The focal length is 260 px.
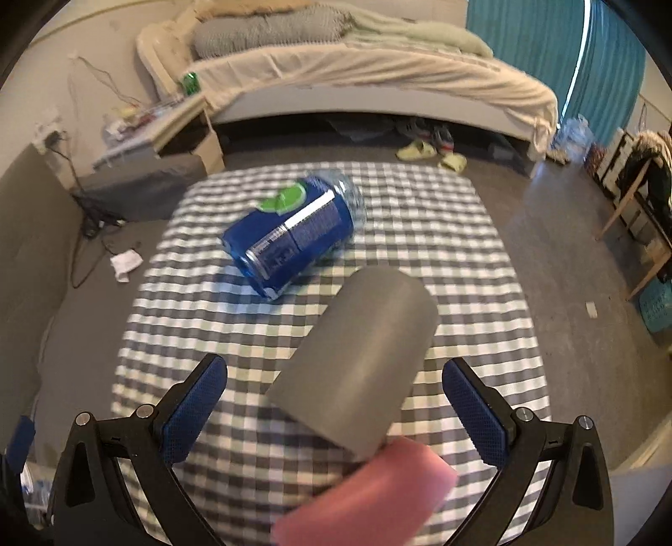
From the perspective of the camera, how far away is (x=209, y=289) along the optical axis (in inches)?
8.48

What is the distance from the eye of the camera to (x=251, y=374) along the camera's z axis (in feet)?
0.581

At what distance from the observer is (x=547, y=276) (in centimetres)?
80.7

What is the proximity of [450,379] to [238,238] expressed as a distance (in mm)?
153

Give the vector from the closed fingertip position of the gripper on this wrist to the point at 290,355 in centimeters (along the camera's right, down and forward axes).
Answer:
(-3.5, 1.8, 5.5)

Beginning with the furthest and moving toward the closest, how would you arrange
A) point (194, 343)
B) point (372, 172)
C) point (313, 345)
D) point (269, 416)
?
point (372, 172) > point (194, 343) > point (269, 416) > point (313, 345)

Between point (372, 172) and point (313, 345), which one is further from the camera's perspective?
point (372, 172)

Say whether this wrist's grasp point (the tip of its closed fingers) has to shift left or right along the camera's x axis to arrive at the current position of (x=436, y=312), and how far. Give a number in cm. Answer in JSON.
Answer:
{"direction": "right", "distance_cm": 5.9}

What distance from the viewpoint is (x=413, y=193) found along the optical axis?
0.920 feet

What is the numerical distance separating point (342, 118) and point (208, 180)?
1.422 meters

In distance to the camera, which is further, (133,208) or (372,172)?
(133,208)

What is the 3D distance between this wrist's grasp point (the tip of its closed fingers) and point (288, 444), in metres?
0.084

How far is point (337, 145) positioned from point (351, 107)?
0.296 metres

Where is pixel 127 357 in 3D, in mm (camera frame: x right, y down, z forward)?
(-197, 71, 177)

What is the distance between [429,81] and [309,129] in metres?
0.784

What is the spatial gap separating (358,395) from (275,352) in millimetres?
94

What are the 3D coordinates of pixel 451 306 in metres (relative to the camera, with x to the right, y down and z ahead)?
(0.097, 0.020, 0.203)

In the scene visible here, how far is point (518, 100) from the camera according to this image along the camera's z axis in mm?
769

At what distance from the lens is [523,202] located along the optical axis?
3.399 ft

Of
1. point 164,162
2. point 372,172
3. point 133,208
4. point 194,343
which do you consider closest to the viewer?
point 194,343

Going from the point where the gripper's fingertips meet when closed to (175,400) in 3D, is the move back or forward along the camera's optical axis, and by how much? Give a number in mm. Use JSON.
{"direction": "back", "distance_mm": 61}

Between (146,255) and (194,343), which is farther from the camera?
(146,255)

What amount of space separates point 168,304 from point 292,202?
152mm

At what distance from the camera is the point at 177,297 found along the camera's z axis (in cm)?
21.2

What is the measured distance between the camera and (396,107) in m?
0.958

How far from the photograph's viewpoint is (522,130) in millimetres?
899

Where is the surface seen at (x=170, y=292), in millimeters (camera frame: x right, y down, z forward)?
(-161, 10, 215)
